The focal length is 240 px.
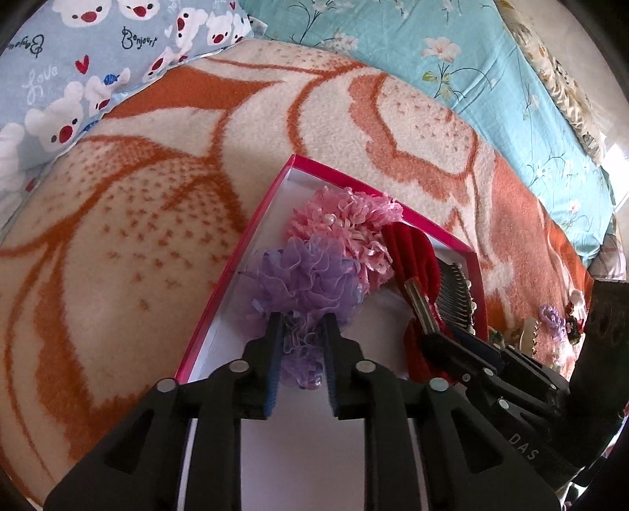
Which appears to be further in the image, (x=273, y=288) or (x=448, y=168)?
(x=448, y=168)

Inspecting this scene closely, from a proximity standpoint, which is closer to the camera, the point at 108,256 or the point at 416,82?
the point at 108,256

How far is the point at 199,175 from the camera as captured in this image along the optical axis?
18.1 centimetres

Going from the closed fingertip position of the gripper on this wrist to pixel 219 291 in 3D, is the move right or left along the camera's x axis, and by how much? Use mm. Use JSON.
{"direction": "left", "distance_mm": 41}

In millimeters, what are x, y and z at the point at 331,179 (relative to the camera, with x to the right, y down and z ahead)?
(25, -65, 195)

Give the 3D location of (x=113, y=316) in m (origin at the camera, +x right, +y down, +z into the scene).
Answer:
(-0.112, 0.035, 0.109)

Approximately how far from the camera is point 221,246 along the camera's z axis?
0.16m

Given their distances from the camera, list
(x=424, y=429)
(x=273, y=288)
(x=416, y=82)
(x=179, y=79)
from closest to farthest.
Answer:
(x=424, y=429), (x=273, y=288), (x=179, y=79), (x=416, y=82)

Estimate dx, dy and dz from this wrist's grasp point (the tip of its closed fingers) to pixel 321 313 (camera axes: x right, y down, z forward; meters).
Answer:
(0.010, -0.008, -0.015)

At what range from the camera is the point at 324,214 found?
0.16 metres

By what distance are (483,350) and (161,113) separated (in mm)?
372

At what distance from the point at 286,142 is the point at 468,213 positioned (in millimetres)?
272

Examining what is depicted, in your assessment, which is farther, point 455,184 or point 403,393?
point 455,184

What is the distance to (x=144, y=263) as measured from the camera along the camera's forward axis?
5.21 inches

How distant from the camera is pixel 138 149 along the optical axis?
0.17 metres

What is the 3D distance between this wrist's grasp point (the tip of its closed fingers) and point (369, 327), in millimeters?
51

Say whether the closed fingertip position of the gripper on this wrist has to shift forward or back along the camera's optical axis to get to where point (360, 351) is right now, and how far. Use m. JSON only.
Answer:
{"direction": "back", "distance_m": 0.042}

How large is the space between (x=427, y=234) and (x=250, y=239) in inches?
6.58

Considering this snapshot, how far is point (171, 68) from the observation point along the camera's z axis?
0.24 m

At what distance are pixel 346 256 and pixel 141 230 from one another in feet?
0.46

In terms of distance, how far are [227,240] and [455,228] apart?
26.8 cm

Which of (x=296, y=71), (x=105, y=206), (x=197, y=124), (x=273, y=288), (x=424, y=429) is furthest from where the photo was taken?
(x=296, y=71)

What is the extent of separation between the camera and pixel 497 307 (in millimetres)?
240

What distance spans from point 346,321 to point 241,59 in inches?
15.92

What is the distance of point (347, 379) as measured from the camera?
0.07 meters

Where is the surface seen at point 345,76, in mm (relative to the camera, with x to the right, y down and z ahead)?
(68, -288, 303)

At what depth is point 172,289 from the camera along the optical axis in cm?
13.2
